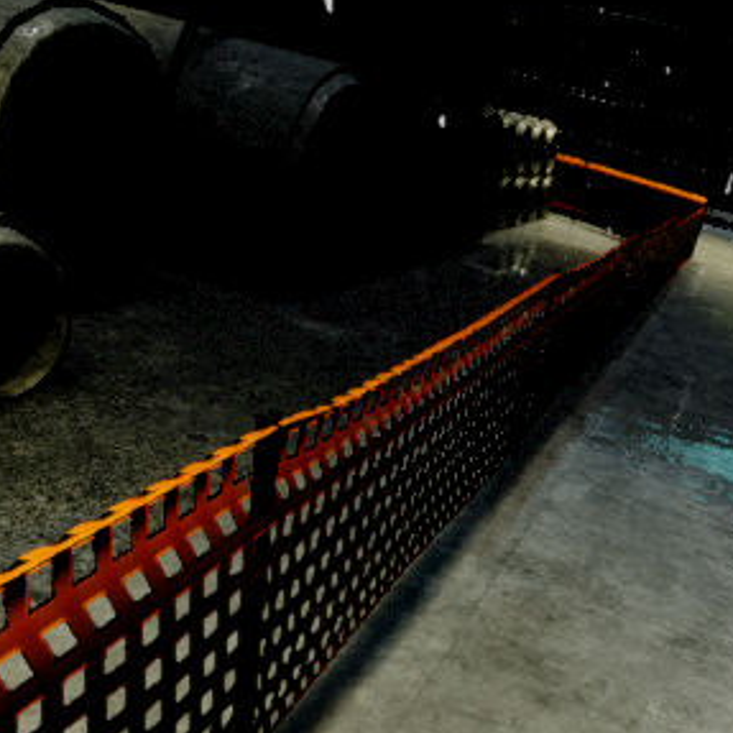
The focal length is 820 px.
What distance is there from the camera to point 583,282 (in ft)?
18.3

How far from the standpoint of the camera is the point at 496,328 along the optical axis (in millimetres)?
3789

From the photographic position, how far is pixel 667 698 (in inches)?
112

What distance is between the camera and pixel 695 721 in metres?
2.72

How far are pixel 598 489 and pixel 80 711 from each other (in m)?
3.67

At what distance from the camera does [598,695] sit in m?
2.81

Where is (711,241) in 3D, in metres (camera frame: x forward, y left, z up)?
(20.61, -8.83, 3.23)

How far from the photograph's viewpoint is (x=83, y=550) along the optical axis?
366 cm

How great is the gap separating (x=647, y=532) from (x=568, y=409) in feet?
6.12

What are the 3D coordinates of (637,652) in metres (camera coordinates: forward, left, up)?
(3.11, -1.11, -1.17)

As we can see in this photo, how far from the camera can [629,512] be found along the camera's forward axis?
174 inches

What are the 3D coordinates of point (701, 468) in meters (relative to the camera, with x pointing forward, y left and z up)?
(5.25, -2.28, -0.67)

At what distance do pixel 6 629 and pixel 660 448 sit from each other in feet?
16.0

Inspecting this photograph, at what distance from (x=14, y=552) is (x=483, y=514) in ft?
6.77

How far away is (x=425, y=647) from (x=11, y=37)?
4633mm

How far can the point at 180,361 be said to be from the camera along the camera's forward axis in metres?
6.04

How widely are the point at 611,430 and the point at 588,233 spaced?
12827 mm

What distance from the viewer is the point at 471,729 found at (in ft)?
8.48
